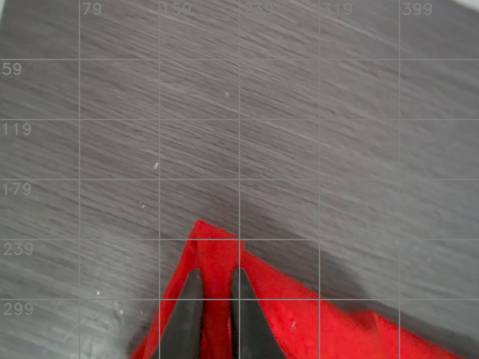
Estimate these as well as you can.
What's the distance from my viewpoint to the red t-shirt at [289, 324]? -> 11.5 centimeters
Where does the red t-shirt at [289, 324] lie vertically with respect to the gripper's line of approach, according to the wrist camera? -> Down: 3.5 centimeters
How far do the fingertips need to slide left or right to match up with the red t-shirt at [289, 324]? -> Right: 3.8 centimeters
